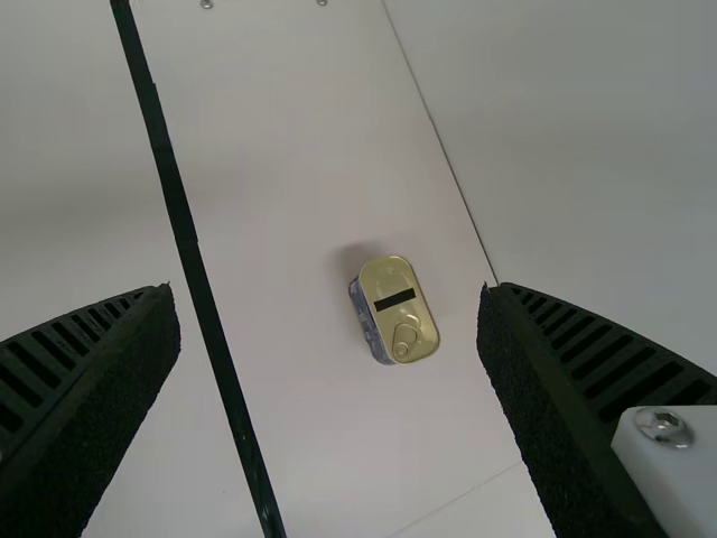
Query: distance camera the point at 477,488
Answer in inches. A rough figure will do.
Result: Somewhere near 17 in.
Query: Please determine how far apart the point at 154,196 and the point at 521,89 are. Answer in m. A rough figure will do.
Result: Straight line: 0.36 m.
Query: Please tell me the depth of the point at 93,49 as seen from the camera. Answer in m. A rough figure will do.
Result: About 0.44 m.
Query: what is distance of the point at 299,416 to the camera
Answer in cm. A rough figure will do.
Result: Somewhere near 40 cm.
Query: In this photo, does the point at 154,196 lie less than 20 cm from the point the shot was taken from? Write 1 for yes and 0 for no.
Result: 0
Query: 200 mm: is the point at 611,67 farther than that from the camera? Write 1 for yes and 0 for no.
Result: 1
